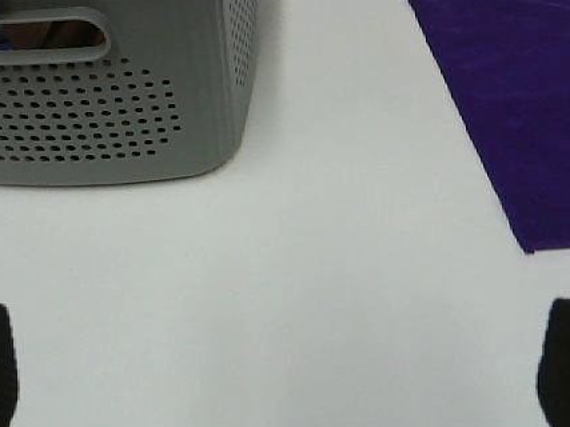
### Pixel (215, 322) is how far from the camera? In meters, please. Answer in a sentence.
The photo places pixel (215, 322) at a depth of 0.401 meters.

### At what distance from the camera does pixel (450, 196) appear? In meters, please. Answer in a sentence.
From the lens, pixel (450, 196) is about 0.451 meters away.

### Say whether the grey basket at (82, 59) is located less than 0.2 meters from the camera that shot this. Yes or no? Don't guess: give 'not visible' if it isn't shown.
no

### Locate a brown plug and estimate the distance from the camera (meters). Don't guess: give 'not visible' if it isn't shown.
not visible

